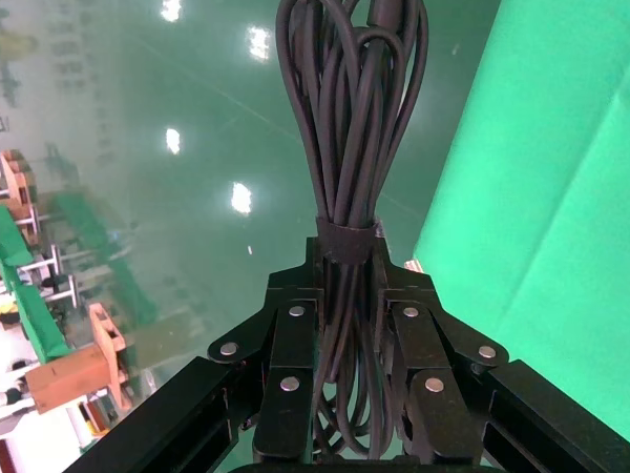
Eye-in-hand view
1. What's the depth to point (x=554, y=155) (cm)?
35.3 cm
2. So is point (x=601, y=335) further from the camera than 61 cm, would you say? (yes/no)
no
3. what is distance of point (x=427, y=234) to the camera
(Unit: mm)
469 mm
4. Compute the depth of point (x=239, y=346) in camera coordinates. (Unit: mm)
110 mm
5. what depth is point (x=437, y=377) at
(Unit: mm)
95 mm
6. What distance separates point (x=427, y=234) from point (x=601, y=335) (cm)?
17.8 cm
